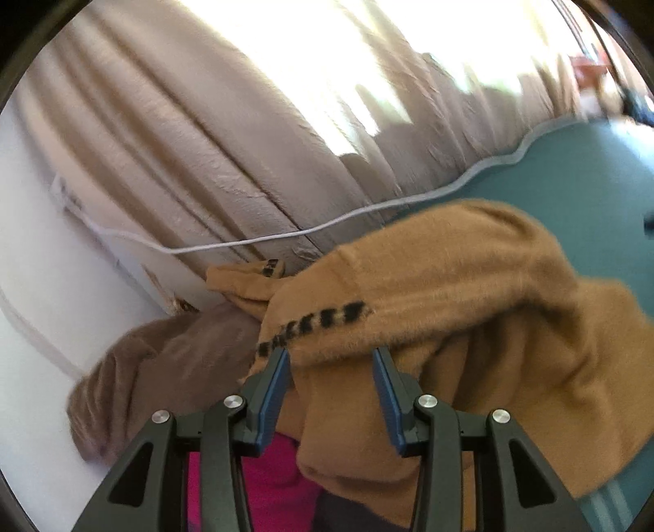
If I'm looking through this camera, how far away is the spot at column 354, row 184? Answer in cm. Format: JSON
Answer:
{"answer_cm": 35.5}
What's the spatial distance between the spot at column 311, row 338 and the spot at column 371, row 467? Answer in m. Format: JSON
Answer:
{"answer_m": 0.080}
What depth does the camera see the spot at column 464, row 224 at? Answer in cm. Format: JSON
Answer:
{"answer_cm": 14.1}
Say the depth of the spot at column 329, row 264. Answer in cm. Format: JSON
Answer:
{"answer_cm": 15.9}
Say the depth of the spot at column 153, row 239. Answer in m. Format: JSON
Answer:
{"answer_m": 0.310}
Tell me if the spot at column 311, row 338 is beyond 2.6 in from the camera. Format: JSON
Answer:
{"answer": true}
